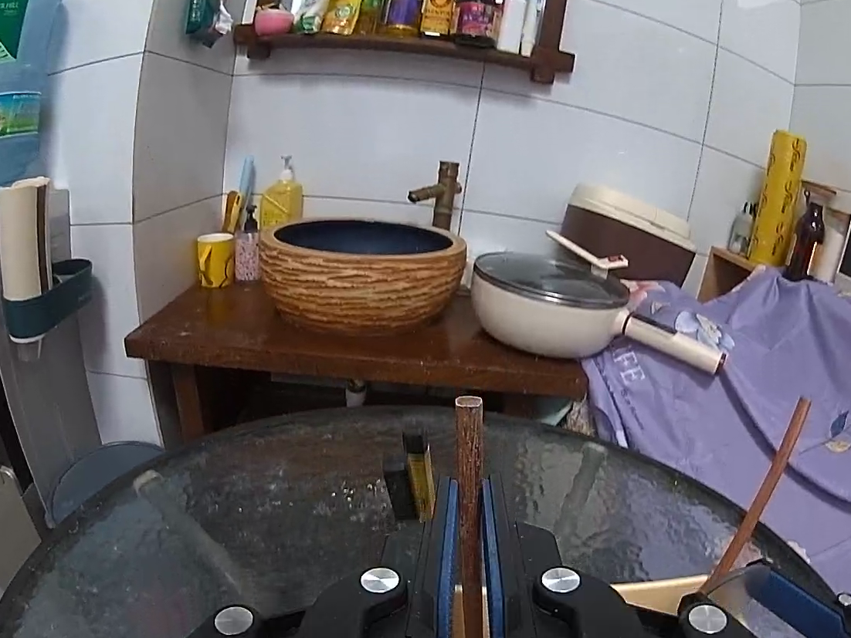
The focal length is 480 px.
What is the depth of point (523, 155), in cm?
104.0
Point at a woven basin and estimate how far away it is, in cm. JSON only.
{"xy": [333, 274], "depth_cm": 68.4}
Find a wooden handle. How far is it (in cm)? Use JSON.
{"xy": [740, 539], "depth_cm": 18.9}
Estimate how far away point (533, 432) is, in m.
0.591
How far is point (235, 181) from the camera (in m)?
0.984
